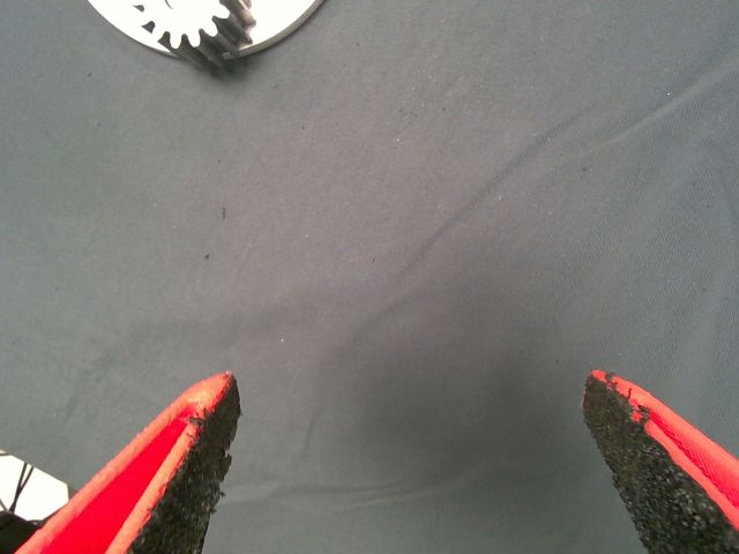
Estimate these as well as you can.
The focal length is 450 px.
[request] For this image, is pixel (308, 496) less than 0.4m away from the camera? Return JSON.
[reply] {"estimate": true}
[request] At what distance from the camera does pixel (381, 188) appear? (Unit: m) Return JSON.
[reply] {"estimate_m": 0.209}
[request] Quick one: depth of pixel (363, 326)? (Unit: m) Return JSON.
[reply] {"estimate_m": 0.217}
[request] Can you estimate how far pixel (509, 135) is from pixel (381, 188)? (Unit: m) Return JSON.
[reply] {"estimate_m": 0.063}
[request] need distance pixel (363, 326) to pixel (318, 426)
(Unit: m) Return JSON.
[reply] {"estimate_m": 0.057}
